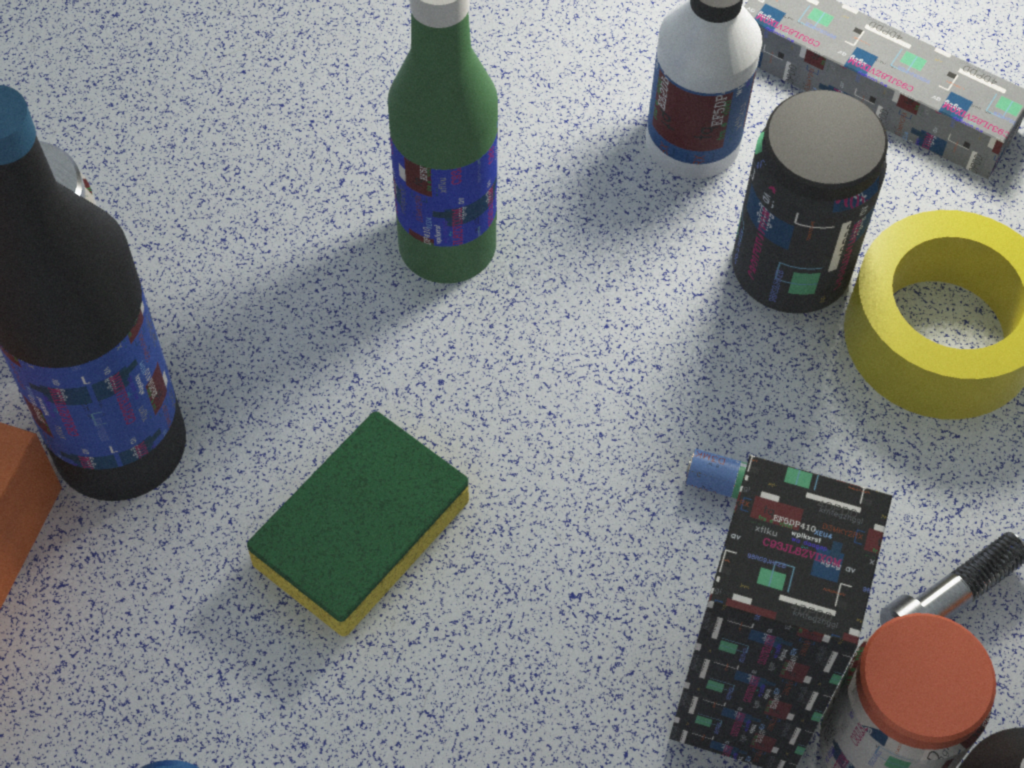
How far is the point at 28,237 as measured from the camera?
800 millimetres

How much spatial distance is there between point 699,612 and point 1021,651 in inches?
6.86

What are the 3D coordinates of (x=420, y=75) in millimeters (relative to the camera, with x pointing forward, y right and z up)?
(923, -48, 161)

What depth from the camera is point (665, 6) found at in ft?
3.858

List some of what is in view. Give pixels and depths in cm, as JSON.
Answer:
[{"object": "sponge", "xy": [359, 522], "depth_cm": 95.8}, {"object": "box", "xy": [892, 78], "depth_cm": 109.8}]

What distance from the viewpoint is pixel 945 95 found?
3.584 feet

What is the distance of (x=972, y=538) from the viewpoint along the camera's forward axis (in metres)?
0.989

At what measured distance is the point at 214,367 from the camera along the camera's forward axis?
3.400 ft

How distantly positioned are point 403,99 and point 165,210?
0.221m

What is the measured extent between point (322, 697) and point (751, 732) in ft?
0.744

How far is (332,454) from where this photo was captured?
0.978 m

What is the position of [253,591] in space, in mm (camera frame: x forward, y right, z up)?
(968, -141, -113)

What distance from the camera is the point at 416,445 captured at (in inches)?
38.64

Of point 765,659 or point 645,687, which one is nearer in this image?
point 765,659

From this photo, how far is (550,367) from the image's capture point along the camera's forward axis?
1039mm

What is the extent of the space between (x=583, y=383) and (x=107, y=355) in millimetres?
292

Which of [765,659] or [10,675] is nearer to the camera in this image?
[765,659]

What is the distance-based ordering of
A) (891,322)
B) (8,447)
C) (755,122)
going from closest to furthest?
1. (8,447)
2. (891,322)
3. (755,122)
